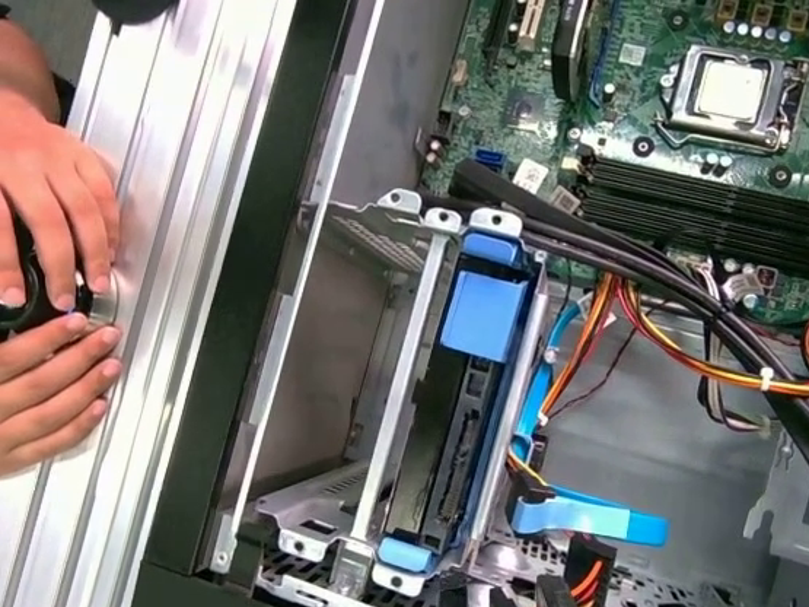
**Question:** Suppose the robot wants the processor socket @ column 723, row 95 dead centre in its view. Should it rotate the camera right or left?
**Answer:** Right

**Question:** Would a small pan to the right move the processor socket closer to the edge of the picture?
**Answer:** No

